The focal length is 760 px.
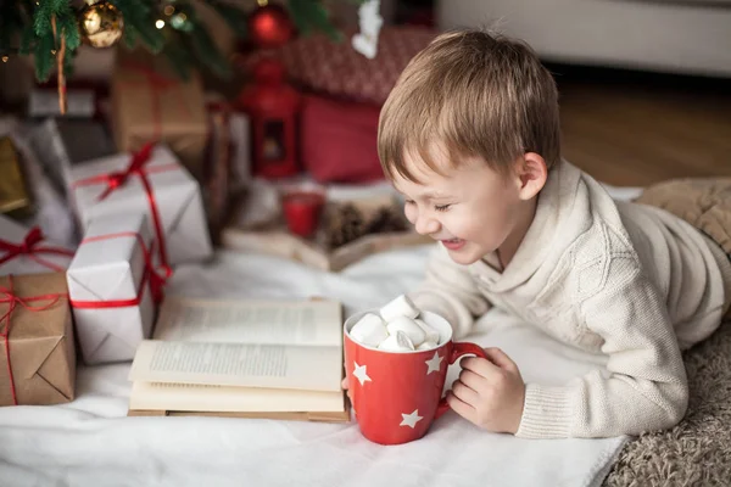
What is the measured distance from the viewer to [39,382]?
933 mm

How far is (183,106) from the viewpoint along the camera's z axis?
151cm

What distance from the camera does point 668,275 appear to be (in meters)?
0.97

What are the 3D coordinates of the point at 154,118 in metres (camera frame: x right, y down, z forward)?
(-0.41, -0.24, 1.46)

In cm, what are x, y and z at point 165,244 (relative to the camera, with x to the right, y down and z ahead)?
(-35, 0, 131)

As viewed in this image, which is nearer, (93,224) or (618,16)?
(93,224)

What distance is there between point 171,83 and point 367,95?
0.49 m

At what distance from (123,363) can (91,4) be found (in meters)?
0.50

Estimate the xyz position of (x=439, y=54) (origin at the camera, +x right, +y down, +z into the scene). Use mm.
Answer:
(83, -213, 850)

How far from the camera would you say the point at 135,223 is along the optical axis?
44.0 inches

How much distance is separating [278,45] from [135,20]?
2.11 feet

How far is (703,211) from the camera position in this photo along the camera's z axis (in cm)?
110

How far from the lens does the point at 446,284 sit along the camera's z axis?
1099 millimetres

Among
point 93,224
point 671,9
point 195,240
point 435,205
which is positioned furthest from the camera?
point 671,9

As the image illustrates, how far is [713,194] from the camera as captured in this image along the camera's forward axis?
1.11 meters

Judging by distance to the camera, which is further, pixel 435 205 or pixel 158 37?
pixel 158 37

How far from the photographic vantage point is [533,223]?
0.91 metres

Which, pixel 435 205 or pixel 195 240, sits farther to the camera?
pixel 195 240

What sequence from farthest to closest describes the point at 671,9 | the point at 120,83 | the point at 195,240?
the point at 671,9, the point at 120,83, the point at 195,240

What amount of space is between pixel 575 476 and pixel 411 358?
0.76ft

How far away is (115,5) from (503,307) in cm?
71

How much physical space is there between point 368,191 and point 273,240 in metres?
0.37

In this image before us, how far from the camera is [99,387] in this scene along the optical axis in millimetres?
998
